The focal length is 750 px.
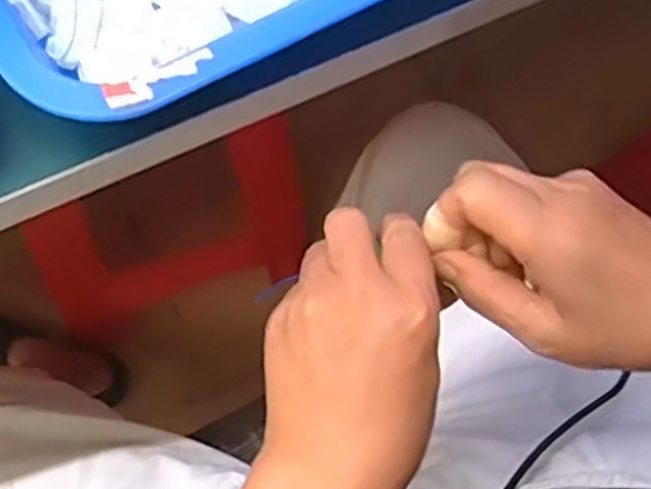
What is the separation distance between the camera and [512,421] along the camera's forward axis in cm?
45.6

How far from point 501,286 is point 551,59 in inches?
36.17

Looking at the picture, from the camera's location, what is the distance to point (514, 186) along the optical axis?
0.314 metres

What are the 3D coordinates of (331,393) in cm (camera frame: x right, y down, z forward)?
(0.2, 6.0, 29.0)

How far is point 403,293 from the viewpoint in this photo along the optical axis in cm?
30.0

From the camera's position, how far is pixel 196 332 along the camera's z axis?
1065mm

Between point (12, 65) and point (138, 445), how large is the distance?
0.322 metres

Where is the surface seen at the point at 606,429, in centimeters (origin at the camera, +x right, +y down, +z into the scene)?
(17.2, 11.6, 45.7)

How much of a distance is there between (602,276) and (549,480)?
0.540ft

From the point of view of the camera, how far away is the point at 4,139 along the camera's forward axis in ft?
1.033

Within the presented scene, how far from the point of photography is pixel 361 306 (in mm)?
294

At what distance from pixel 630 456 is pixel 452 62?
87.8cm

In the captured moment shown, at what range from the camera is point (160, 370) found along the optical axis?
41.30 inches

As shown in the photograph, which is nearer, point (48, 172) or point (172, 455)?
point (48, 172)

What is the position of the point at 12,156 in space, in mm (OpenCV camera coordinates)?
(-131, -35, 312)

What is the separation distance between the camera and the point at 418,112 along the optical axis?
65.6 cm

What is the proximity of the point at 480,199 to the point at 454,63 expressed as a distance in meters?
0.953

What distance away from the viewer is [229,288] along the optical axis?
3.484 ft

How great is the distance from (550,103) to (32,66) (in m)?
1.030
